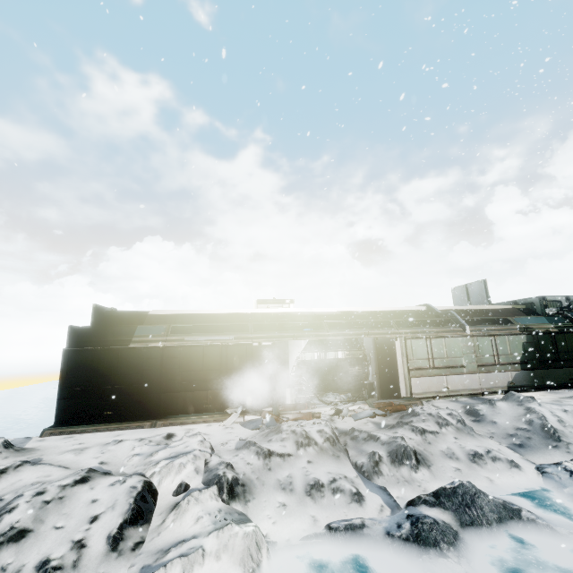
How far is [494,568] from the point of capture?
16.2 ft

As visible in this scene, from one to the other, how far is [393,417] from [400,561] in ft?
18.8

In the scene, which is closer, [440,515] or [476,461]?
[440,515]

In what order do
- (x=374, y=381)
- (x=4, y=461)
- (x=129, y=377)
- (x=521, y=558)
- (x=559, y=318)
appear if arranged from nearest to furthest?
(x=521, y=558), (x=4, y=461), (x=129, y=377), (x=374, y=381), (x=559, y=318)

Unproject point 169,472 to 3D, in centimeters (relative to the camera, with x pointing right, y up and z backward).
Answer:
(-270, -429, -661)

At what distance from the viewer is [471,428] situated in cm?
982

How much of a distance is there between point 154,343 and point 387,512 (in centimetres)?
987

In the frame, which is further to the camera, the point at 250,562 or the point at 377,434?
the point at 377,434

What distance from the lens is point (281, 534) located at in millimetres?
5668

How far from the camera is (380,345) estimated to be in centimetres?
1339

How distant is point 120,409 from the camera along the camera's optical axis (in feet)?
35.7

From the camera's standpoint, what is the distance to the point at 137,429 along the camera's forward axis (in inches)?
400

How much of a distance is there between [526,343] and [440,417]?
8855 mm

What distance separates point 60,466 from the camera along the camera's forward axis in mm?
7000

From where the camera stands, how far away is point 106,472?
6.69 m

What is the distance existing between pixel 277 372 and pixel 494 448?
7576 mm

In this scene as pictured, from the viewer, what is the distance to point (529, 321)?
1591cm

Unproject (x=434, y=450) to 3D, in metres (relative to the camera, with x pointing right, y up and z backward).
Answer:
(4.29, -4.75, -8.29)

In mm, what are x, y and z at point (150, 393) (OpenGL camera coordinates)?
(-5293, -4175, -11180)

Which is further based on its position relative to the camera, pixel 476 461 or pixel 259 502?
pixel 476 461

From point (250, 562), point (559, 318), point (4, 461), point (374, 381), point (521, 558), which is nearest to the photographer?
point (250, 562)

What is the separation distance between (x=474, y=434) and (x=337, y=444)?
15.9ft

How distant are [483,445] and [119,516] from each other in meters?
9.80
